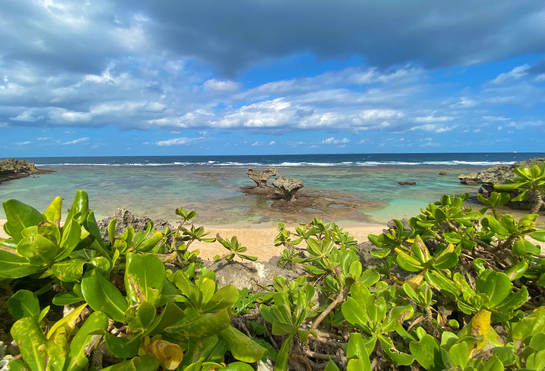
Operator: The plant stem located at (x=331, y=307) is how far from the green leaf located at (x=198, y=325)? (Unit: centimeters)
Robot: 35 centimeters
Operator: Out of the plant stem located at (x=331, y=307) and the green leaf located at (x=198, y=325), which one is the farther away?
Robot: the plant stem
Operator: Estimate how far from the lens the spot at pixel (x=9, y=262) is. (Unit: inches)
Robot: 26 inches
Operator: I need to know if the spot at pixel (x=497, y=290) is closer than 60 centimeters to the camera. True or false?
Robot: false
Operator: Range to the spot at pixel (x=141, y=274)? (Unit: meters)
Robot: 0.65 meters
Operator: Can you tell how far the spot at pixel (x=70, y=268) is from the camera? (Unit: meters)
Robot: 0.66 meters
